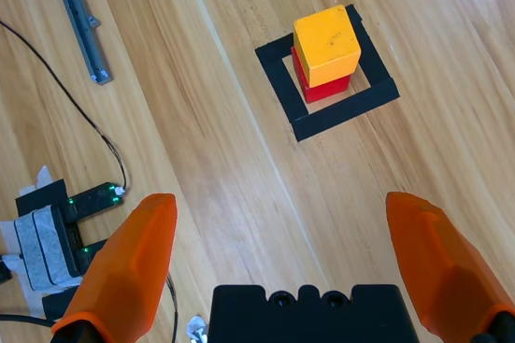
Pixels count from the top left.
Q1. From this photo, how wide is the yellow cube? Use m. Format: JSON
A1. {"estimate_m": 0.043}

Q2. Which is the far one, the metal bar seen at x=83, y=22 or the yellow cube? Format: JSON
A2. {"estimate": "metal bar"}

